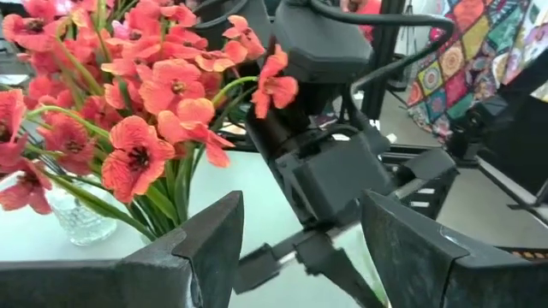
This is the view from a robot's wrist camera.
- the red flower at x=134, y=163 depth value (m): 0.12
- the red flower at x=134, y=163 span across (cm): 3
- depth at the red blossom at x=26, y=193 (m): 0.14
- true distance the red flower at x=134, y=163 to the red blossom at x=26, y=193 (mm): 65
